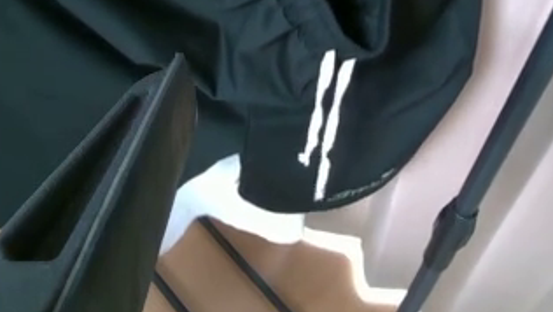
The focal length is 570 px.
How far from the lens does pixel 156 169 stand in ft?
0.410

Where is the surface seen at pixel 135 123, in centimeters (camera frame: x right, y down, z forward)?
(-2.9, -0.7, 12.2)

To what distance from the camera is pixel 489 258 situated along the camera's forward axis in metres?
0.925

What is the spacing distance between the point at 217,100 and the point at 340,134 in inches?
4.85

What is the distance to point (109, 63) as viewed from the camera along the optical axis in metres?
0.438

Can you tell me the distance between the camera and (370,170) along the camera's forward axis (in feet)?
1.979

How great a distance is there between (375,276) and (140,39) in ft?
3.308

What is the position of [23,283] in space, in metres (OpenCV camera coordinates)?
(-0.036, 0.018, 0.088)

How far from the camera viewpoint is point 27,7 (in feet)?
1.338

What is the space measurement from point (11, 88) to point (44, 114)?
2.9 cm

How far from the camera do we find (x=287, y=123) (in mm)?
521

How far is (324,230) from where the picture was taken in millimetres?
1310

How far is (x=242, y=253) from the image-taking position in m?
1.398

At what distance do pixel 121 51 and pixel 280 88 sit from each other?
0.126 metres

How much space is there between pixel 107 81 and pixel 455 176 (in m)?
0.653

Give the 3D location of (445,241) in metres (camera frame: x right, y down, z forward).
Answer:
(0.152, 0.076, 0.503)

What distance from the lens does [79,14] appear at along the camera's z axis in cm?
40.8

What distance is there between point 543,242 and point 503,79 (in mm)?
279
